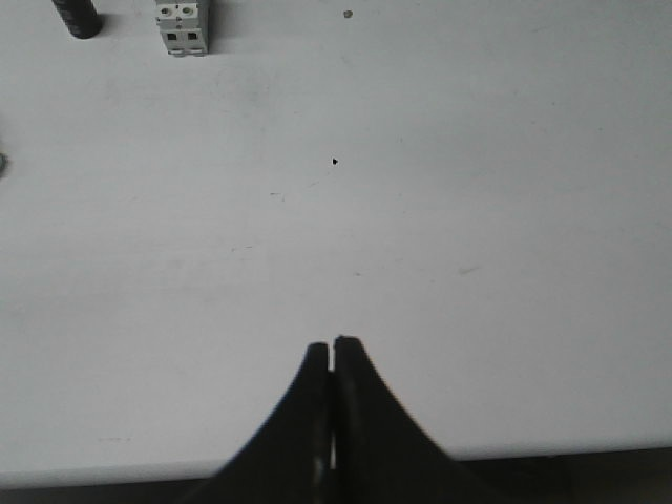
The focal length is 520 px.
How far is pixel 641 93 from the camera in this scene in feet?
1.52

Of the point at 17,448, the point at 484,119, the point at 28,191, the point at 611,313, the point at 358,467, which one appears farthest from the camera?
the point at 484,119

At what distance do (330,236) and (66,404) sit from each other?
21.2cm

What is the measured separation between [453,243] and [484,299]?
1.92 inches

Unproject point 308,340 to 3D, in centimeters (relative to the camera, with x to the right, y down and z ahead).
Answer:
(-1.7, 7.1, 36.1)

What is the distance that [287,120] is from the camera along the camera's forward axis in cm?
44.4

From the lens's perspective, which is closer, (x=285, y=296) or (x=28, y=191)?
(x=285, y=296)

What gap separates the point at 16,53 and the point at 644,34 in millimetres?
581

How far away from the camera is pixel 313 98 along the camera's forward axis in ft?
1.49

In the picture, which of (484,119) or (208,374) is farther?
(484,119)

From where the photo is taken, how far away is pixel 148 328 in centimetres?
36.4

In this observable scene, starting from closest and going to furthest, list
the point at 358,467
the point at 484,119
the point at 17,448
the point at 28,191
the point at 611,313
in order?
1. the point at 358,467
2. the point at 17,448
3. the point at 611,313
4. the point at 28,191
5. the point at 484,119

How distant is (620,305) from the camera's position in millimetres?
377

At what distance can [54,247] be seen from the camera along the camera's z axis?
0.39m

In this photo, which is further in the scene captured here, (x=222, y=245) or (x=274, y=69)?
(x=274, y=69)

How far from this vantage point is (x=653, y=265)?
1.282 ft

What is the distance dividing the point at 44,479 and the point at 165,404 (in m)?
0.08

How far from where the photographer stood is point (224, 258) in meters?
0.39

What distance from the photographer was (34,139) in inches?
16.91

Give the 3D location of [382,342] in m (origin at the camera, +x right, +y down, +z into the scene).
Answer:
(0.035, 0.072, 0.362)

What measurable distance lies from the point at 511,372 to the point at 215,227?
0.24 m

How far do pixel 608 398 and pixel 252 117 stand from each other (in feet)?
1.13

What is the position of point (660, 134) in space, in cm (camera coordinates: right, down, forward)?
(27.9, -8.9, 44.3)
